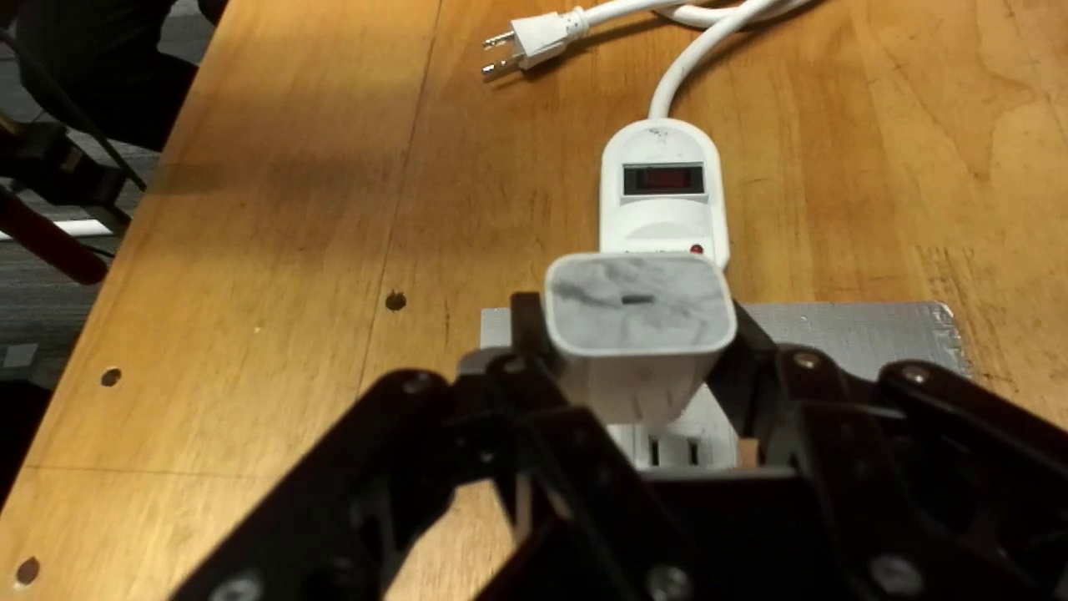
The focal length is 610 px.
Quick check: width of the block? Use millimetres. Somewhere near 42 mm.
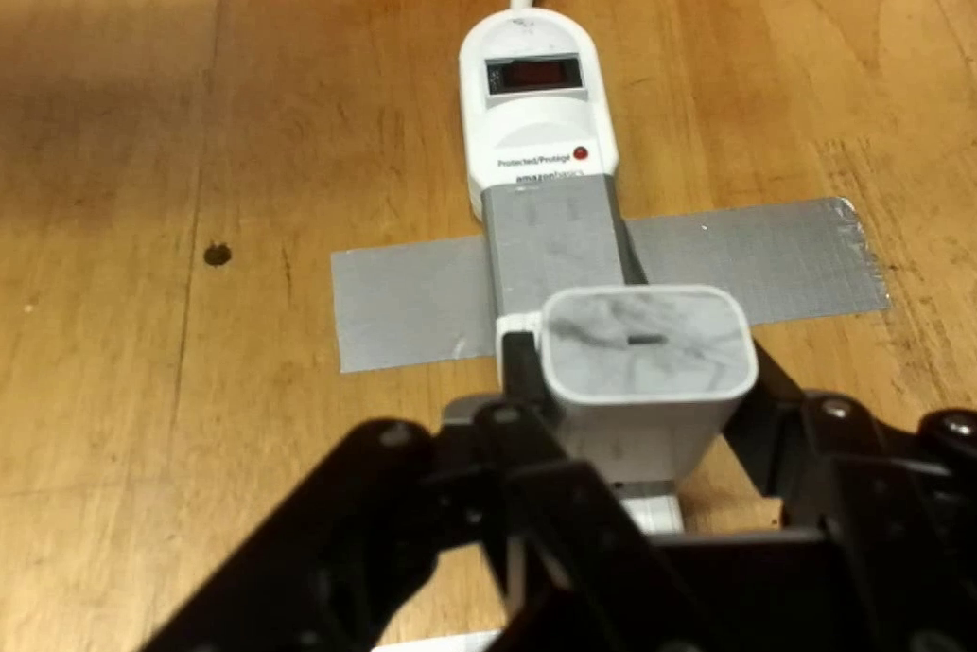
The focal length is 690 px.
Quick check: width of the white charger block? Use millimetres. Somewhere near 41 mm.
